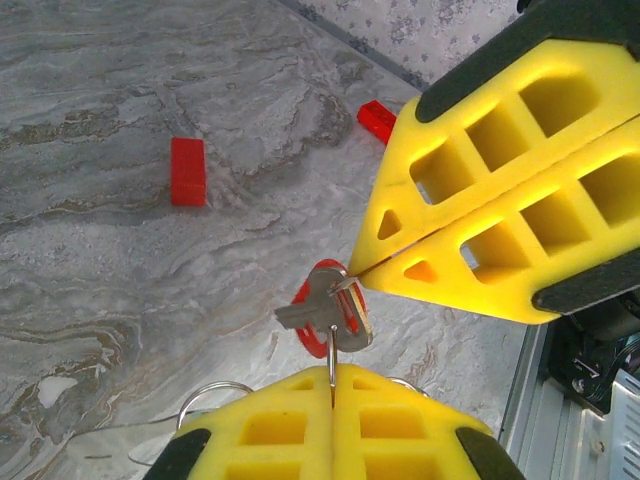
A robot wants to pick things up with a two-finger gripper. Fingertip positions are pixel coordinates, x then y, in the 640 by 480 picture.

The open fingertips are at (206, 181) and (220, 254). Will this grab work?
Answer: No

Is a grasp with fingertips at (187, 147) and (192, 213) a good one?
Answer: Yes

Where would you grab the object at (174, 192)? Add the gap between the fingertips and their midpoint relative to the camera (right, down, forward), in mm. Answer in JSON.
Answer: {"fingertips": [[159, 176], [214, 179]], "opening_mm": 51, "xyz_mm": [-132, -60, 375]}

